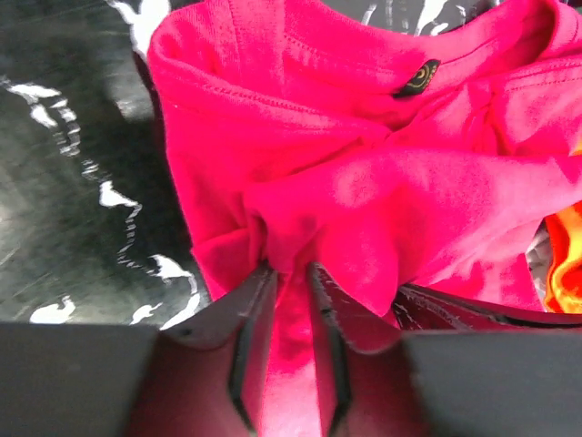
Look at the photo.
(1) Along the gripper's axis, how far is the crimson cloth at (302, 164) ahead of the jaws (metres)?
Solution: 0.022 meters
(2) Does the hand's line of travel pass the crimson cloth at a distance of 0.05 meters or less?
Solution: yep
